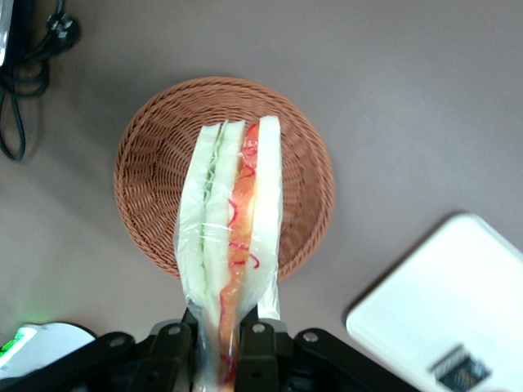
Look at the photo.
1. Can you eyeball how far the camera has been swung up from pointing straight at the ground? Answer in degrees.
17
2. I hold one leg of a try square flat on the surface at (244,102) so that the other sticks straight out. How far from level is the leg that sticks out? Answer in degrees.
29
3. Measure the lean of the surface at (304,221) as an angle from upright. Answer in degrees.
28
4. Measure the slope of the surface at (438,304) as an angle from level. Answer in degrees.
1
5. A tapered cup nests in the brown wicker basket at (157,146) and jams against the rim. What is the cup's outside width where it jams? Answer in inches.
10.4
